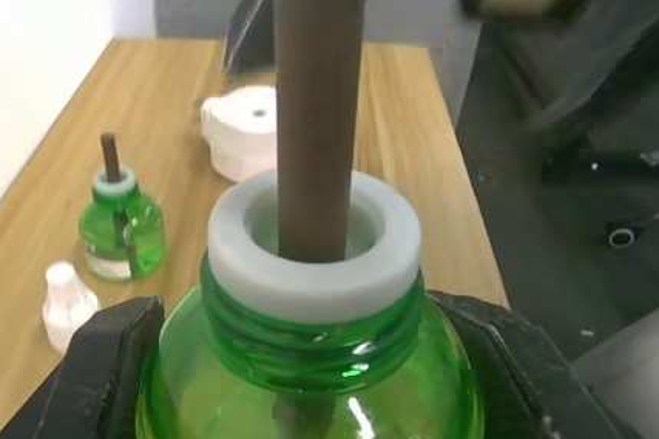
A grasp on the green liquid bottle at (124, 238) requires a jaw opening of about 41 mm.
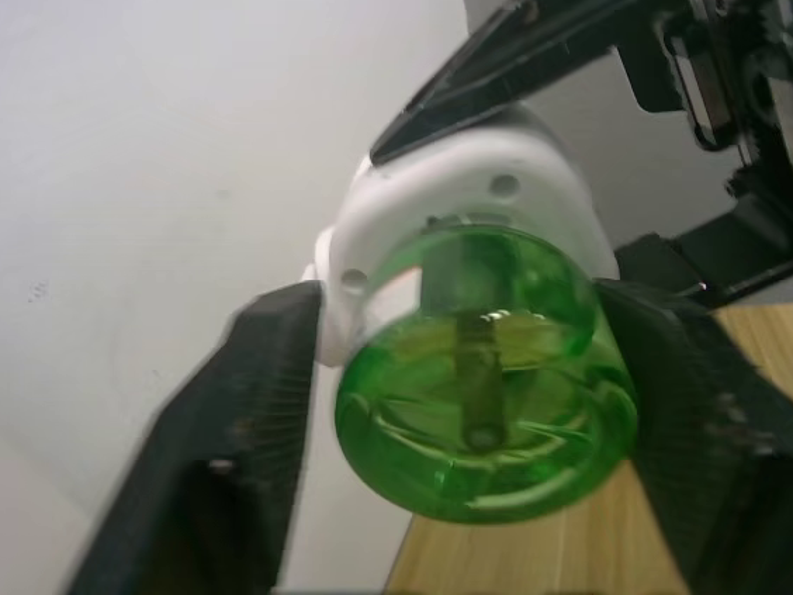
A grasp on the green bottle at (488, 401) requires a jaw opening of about 41 mm.
